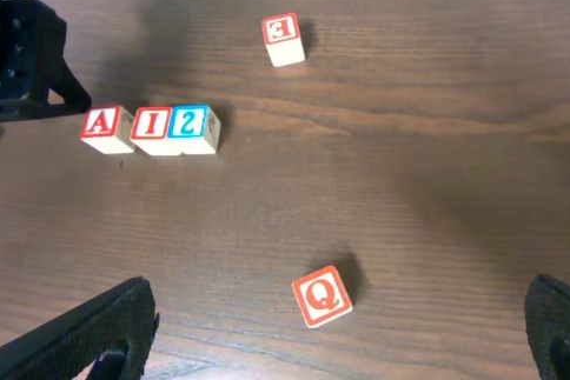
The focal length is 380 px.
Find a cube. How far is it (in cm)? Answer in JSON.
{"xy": [194, 122], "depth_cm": 29.8}
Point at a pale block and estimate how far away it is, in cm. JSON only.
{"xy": [282, 32], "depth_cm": 32.5}
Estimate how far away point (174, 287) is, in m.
0.28
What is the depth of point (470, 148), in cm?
30.2
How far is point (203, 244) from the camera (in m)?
0.29
